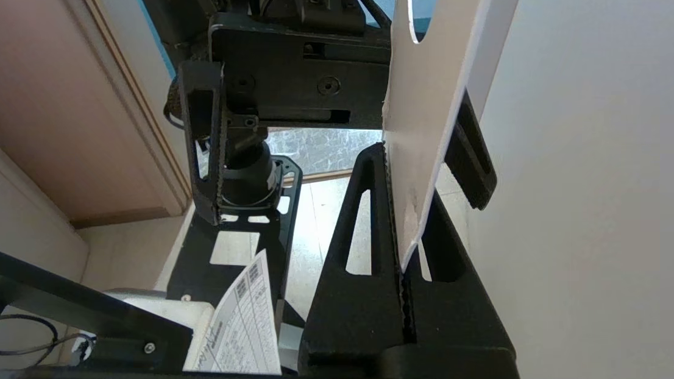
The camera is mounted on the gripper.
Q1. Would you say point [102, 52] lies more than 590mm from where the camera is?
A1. Yes

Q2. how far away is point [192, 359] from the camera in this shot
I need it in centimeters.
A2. 24.3cm

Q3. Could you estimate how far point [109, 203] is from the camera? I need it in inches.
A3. 45.0in

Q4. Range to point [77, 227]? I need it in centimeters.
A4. 119.2cm

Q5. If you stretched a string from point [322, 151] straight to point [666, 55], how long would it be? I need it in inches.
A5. 42.1in

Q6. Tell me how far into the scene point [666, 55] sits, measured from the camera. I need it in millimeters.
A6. 366mm

